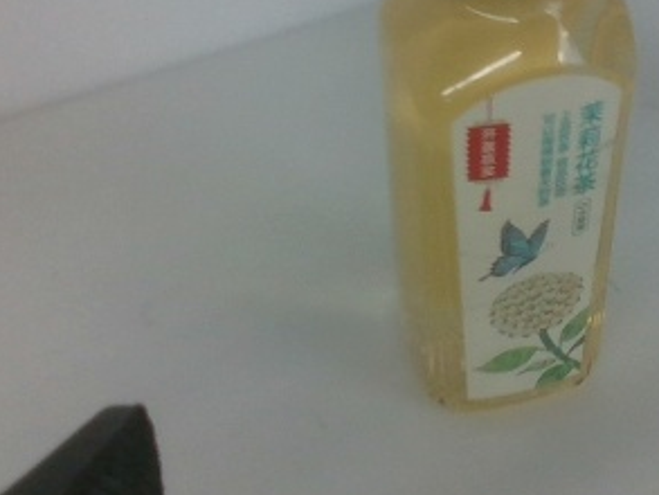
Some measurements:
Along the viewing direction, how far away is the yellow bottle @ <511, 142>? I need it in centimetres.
About 24 cm from the camera.

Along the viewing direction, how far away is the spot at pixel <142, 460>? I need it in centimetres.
About 12 cm from the camera.

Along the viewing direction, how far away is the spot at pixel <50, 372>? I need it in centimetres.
About 36 cm from the camera.

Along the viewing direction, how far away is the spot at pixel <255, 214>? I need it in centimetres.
About 41 cm from the camera.

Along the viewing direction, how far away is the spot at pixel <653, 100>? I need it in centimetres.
About 44 cm from the camera.

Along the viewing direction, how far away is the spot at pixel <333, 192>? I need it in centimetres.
About 42 cm from the camera.

